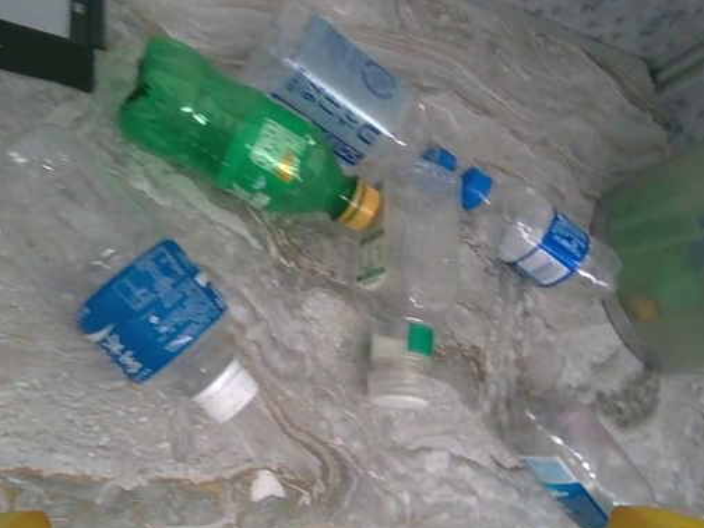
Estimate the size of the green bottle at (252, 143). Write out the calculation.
Physical size ≈ 15.9 cm
Opposite edges: (137, 81), (377, 211)
Size in the image = sqrt((377 - 137)^2 + (211 - 81)^2) = 273 px
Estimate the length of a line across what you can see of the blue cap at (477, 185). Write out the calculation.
Physical size ≈ 2.9 cm
Opposite edges: (477, 169), (477, 207)
Size in the image = 207 - 169 = 38 px
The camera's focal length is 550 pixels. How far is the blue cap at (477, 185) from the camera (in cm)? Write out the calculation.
Depth = focal length * physical size / size in the image = 550 * 2.9 / 38 = 42.0 cm
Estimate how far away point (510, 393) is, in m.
0.443
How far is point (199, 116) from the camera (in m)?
0.293
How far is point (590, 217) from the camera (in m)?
0.551
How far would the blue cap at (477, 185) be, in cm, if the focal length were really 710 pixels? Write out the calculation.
Depth = focal length * physical size / size in the image = 710 * 2.9 / 38 = 54.2 cm
